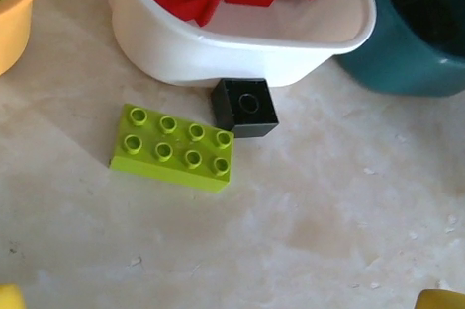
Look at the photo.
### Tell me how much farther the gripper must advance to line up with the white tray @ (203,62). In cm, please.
14.0 centimetres from the fingertips.

